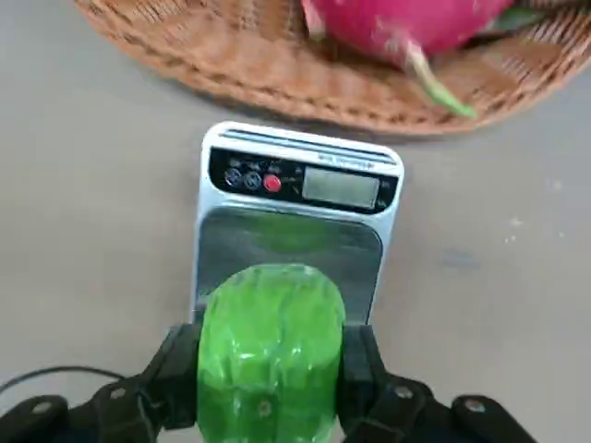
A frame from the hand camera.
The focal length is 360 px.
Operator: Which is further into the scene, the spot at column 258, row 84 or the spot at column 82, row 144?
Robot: spot at column 82, row 144
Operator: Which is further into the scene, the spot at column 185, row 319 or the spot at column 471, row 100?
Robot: spot at column 185, row 319
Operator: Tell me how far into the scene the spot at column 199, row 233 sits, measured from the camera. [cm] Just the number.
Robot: 26.8
